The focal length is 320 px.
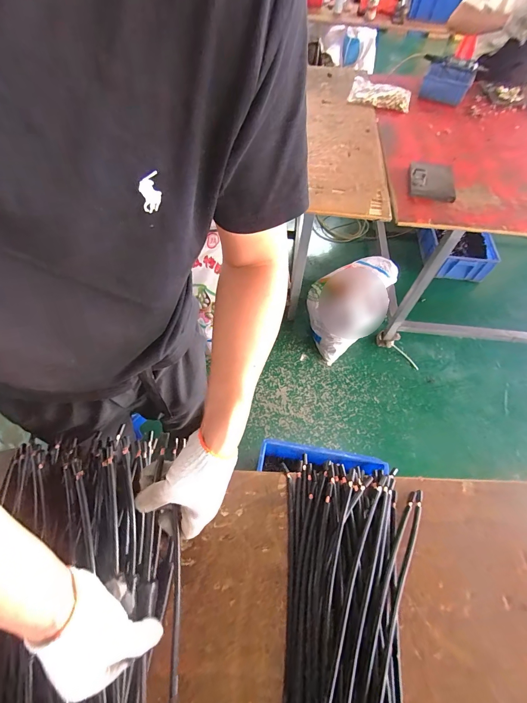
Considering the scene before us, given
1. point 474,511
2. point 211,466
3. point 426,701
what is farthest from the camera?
point 474,511

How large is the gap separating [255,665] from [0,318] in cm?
53.0

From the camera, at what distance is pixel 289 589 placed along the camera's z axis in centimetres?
47.8

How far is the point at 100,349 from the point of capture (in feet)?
1.167

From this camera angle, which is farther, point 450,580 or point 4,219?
point 450,580

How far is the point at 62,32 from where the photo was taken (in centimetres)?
15.9

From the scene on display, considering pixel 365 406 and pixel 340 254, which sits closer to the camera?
pixel 365 406

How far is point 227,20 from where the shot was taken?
7.09 inches

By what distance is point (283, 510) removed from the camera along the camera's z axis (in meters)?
0.540

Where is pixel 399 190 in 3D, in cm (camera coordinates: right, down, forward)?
(48.8, -57.7, 113.6)

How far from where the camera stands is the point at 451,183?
1.123m

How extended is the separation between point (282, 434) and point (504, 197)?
1.224 m

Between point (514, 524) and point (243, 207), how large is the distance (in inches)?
26.53

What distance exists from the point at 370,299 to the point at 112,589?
1.514 m

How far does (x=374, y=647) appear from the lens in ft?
1.422

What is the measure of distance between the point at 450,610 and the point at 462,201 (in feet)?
3.856

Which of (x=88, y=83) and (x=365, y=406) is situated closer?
(x=88, y=83)

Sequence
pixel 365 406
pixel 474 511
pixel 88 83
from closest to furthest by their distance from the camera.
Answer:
pixel 88 83, pixel 474 511, pixel 365 406

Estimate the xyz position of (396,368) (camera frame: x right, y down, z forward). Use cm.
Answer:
(68.2, 8.5, 162.5)

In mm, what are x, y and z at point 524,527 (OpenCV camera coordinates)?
(448, 303, 544)

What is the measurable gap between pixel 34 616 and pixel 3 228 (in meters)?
0.323

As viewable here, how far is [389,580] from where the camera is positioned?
48.3 centimetres

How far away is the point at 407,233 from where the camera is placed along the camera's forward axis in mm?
2395
